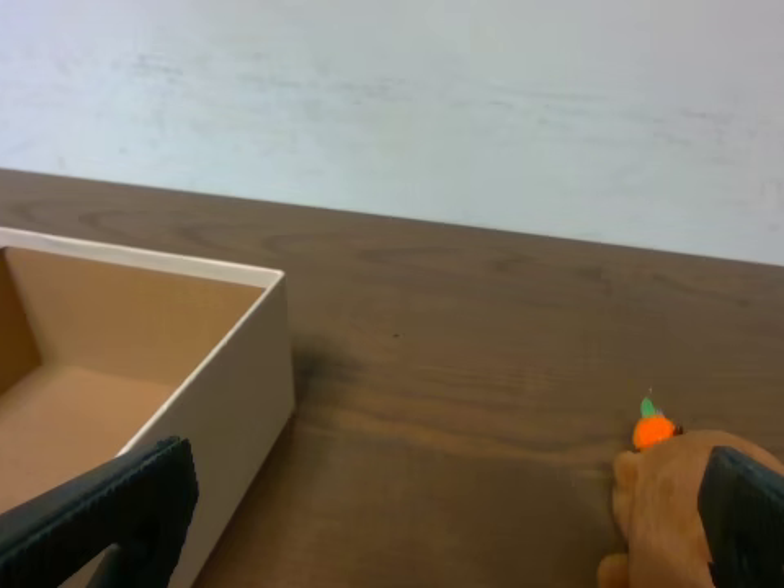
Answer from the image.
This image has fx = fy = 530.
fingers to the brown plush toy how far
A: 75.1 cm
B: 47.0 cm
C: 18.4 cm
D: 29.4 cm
C

